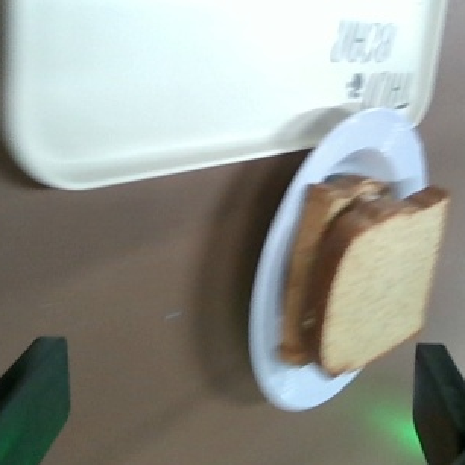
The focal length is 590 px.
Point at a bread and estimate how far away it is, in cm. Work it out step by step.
Position in the image: (374, 263)
Edge pixels: (352, 369), (388, 200)
Size in the image = sqrt((388 - 352)^2 + (369 - 200)^2) = 173 px
True size: about 10.9 cm
Depth = focal length * true size / size in the image = 590 * 10.9 / 173 = 37.2 cm
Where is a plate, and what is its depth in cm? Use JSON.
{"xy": [374, 145], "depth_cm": 41.7}
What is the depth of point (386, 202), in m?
0.376
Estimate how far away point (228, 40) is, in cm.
31.5
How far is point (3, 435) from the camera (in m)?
0.117
